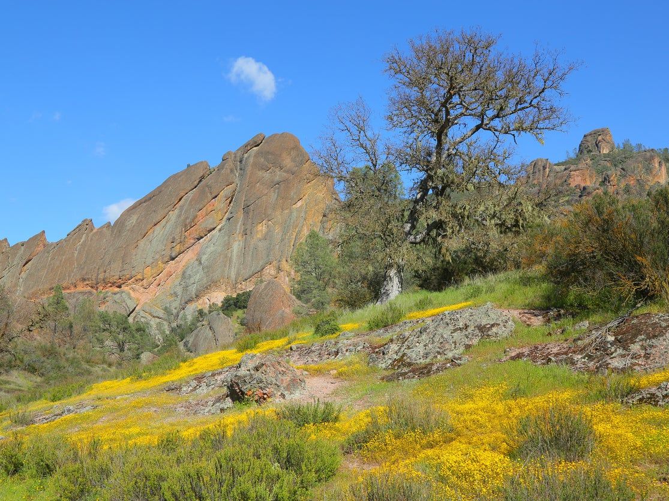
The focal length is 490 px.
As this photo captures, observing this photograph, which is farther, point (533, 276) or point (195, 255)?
point (195, 255)

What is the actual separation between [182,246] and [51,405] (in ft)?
219

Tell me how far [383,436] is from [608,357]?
4002mm

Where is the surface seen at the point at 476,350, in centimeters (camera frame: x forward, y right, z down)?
(1023, 299, 211)

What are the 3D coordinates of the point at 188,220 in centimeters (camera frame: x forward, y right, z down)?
(7917, -2372, -484)

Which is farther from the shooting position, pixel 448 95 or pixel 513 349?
pixel 448 95

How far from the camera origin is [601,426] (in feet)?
17.0

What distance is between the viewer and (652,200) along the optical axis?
36.1ft

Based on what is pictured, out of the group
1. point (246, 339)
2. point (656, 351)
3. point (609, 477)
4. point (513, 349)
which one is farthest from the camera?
point (246, 339)

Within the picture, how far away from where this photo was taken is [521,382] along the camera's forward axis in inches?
298

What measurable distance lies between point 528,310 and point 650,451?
7789 mm

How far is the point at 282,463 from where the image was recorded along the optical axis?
17.5ft

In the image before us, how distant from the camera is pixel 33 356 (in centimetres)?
2969

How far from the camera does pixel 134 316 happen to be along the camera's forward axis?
2850 inches

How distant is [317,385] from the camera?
10.7 metres

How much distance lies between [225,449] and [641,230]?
9.43 meters

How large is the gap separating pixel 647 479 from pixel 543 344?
5563mm

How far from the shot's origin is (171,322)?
71.3 meters

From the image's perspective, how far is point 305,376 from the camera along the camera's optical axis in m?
11.6

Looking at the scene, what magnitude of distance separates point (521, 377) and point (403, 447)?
2.97 metres

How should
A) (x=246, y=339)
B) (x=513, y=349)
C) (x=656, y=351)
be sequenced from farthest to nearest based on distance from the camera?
1. (x=246, y=339)
2. (x=513, y=349)
3. (x=656, y=351)

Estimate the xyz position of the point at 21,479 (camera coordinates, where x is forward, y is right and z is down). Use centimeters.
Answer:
(672, -431, 316)

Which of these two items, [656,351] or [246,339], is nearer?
[656,351]
